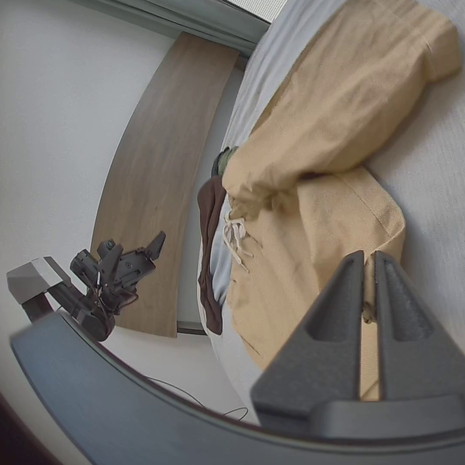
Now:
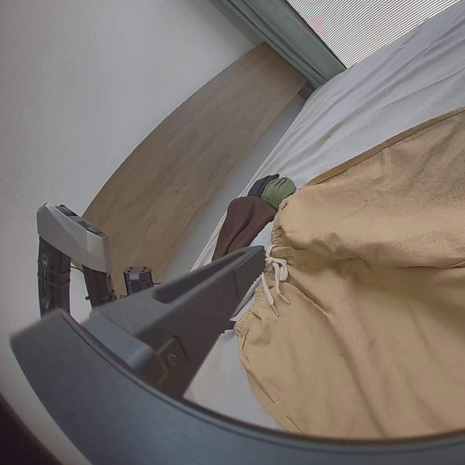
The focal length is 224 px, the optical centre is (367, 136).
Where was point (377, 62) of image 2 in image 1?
[292, 4]
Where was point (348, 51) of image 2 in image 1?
[271, 7]
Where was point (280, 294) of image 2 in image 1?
[244, 251]
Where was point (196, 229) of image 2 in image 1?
[189, 233]
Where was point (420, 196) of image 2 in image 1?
[316, 100]
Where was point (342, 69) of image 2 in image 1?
[268, 26]
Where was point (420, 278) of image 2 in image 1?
[306, 175]
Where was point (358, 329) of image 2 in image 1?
[283, 254]
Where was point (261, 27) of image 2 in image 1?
[174, 18]
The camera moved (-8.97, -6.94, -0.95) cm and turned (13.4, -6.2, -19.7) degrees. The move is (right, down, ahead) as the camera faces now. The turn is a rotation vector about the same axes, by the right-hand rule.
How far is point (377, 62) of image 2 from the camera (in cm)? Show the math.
Match in image 1: (292, 4)
Lens distortion: too large to triangulate
Depth ≈ 92.0 cm
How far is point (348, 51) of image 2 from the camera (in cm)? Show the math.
Match in image 1: (271, 7)
Lens distortion: too large to triangulate
Depth ≈ 132.3 cm
